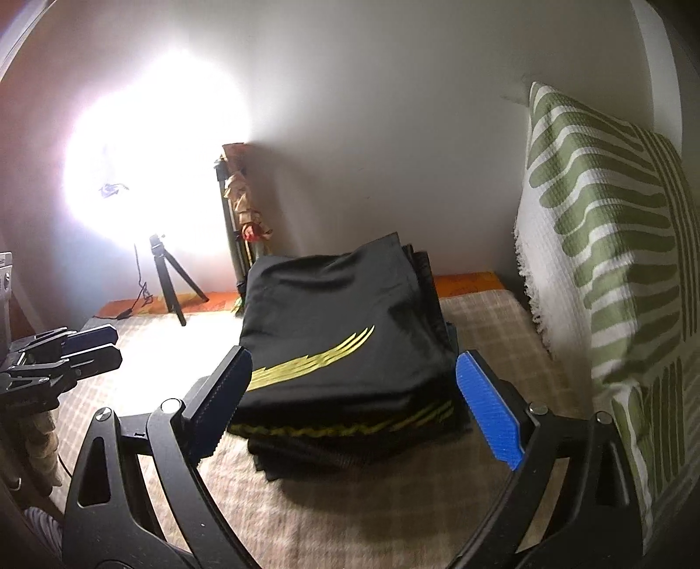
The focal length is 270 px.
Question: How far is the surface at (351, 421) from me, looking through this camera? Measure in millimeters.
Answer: 195 mm

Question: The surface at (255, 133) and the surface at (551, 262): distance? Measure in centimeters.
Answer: 54.7 cm

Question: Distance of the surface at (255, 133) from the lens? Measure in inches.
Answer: 15.8 in

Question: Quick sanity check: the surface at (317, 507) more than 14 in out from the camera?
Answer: no

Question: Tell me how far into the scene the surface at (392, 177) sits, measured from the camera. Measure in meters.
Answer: 0.444 m

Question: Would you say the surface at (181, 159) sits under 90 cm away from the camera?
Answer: yes

